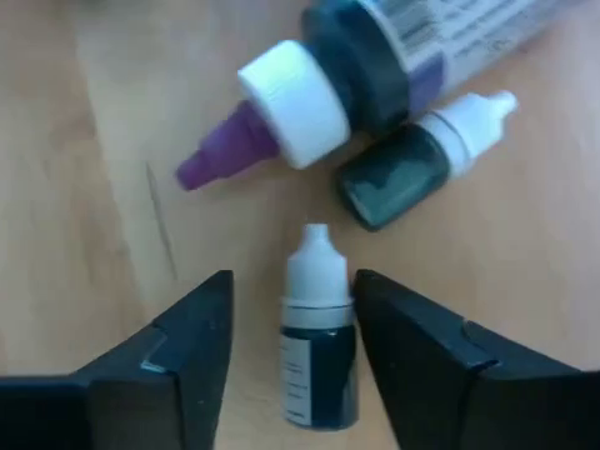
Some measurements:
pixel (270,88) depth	85mm
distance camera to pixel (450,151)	97mm
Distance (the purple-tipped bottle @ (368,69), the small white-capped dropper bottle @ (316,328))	56mm
